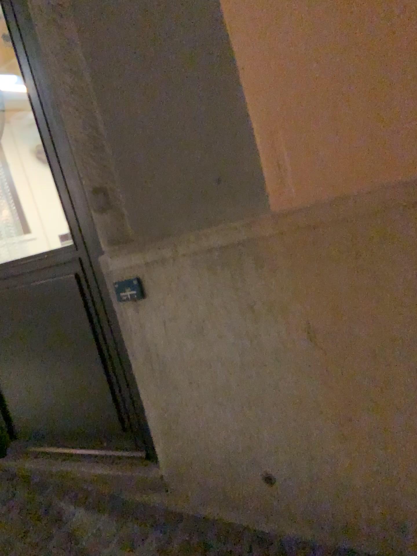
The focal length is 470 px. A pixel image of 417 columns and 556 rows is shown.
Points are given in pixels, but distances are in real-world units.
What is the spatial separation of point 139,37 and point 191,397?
1.11m

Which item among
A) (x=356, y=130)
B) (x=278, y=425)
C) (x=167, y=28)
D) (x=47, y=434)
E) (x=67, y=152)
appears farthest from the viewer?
(x=47, y=434)

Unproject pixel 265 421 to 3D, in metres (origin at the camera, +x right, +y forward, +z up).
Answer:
(0.17, 1.41, -0.45)

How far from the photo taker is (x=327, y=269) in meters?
1.21

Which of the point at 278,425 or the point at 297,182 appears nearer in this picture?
the point at 297,182

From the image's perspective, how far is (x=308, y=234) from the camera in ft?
3.98

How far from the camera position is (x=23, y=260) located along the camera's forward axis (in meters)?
1.85

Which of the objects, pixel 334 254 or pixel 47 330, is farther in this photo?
pixel 47 330

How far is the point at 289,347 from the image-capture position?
1.31m

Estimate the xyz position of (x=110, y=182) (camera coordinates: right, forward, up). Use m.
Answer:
(-0.31, 1.50, 0.29)

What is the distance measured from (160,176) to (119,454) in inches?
44.0

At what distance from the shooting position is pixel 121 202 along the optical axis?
1497mm

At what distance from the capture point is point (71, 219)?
5.47 ft

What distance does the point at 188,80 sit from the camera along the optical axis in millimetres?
1292

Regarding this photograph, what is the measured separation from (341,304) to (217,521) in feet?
2.93

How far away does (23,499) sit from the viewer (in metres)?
1.89

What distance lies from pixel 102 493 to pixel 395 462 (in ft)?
3.71

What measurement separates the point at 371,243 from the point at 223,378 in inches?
24.1

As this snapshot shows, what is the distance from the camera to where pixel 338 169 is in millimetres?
1154

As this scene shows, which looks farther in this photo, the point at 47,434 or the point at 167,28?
the point at 47,434

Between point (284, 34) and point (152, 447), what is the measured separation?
1.41 m

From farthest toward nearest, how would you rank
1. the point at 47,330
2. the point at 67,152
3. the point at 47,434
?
1. the point at 47,434
2. the point at 47,330
3. the point at 67,152

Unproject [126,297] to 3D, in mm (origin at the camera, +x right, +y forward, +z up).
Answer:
(-272, 1554, -85)
